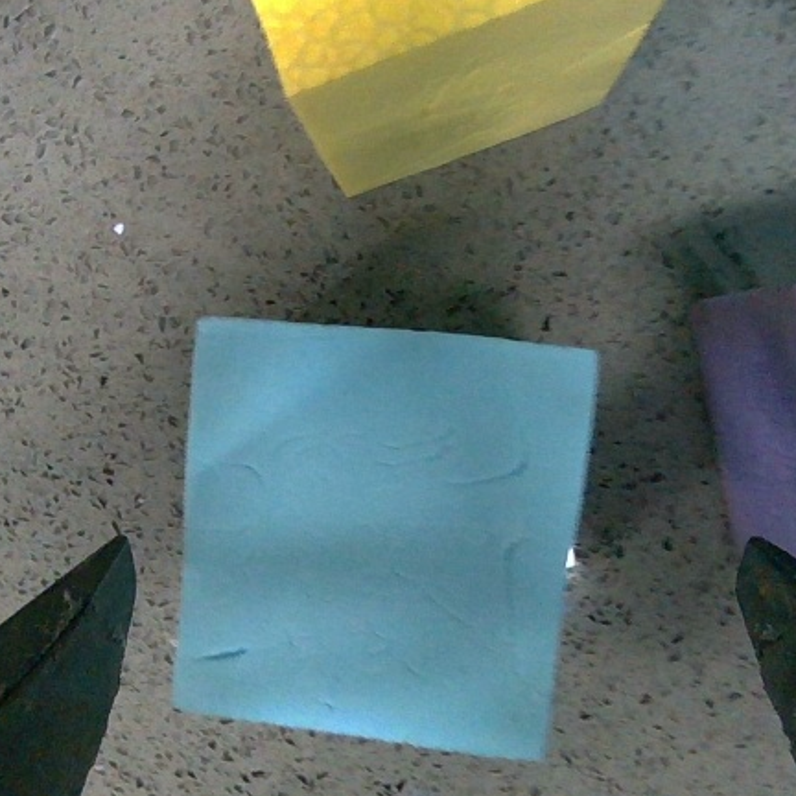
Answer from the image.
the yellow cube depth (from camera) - 9.3 centimetres
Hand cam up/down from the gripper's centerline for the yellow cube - up
